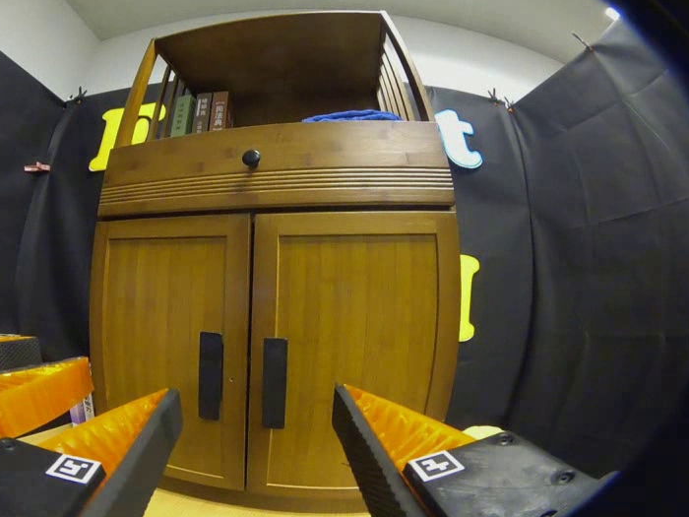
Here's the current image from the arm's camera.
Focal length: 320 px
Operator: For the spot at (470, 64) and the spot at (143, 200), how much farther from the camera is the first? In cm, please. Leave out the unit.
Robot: 92.6
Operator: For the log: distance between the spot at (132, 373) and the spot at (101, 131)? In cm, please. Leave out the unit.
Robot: 99.3
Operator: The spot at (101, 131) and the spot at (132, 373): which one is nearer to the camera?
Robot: spot at (132, 373)
